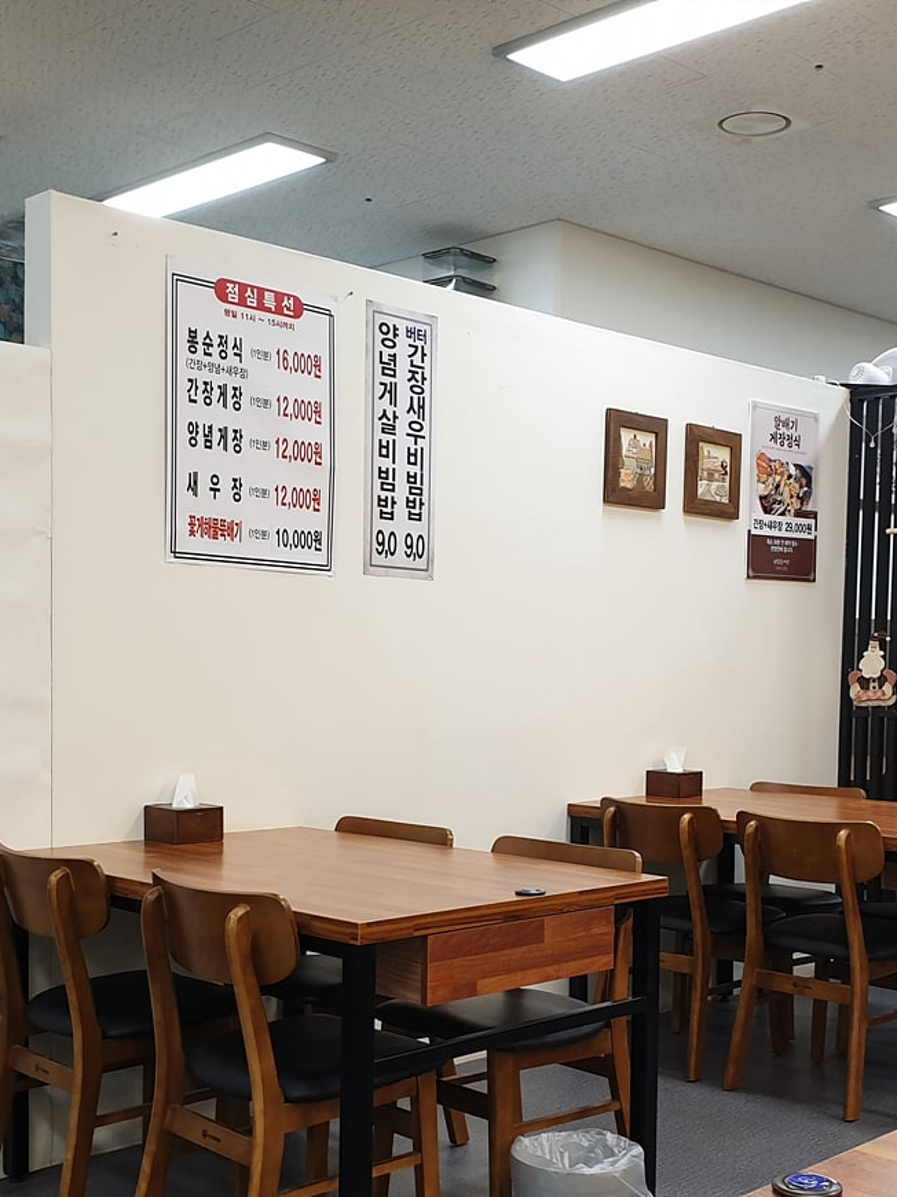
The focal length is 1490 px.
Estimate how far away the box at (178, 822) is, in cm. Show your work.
Endpoints: (142, 824), (224, 824)
Actual size ~ 19.0 cm
Size in the image = 224 - 142 = 82 px
Distance from the camera = focal length * actual size / size in the image = 1490 * 19.0 / 82 = 345.2 cm
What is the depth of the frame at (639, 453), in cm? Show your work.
Endpoints: (636, 412), (633, 508)
Actual size ~ 30.1 cm
Size in the image = sqrt((636 - 633)**2 + (508 - 412)**2) = 96 px
Distance from the camera = focal length * actual size / size in the image = 1490 * 30.1 / 96 = 467.2 cm
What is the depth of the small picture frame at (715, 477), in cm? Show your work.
Endpoints: (713, 427), (709, 517)
Actual size ~ 30.0 cm
Size in the image = sqrt((713 - 709)**2 + (517 - 427)**2) = 90 px
Distance from the camera = focal length * actual size / size in the image = 1490 * 30.0 / 90 = 496.7 cm
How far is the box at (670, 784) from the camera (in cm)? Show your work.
Endpoints: (645, 784), (702, 785)
Actual size ~ 18.6 cm
Size in the image = sqrt((702 - 645)**2 + (785 - 784)**2) = 57 px
Distance from the camera = focal length * actual size / size in the image = 1490 * 18.6 / 57 = 486.2 cm
